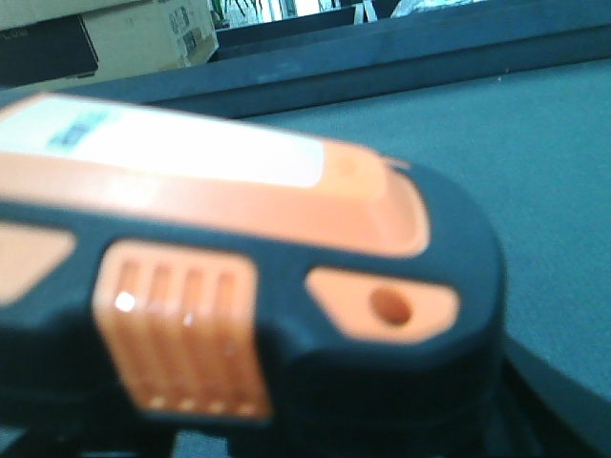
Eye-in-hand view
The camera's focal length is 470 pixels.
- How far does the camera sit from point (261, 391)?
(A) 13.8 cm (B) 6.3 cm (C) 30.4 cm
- (B)
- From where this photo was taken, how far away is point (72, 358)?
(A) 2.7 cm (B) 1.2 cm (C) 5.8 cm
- (C)
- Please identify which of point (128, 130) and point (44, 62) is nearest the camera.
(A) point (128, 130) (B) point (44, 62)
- (A)
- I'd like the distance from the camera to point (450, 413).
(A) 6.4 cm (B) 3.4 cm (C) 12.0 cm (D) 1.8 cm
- (A)
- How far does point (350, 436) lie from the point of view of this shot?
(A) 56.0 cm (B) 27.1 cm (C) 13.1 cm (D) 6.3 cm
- (D)
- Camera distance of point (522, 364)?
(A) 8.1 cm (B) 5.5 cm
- (A)
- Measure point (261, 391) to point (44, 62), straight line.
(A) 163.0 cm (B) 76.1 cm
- (B)
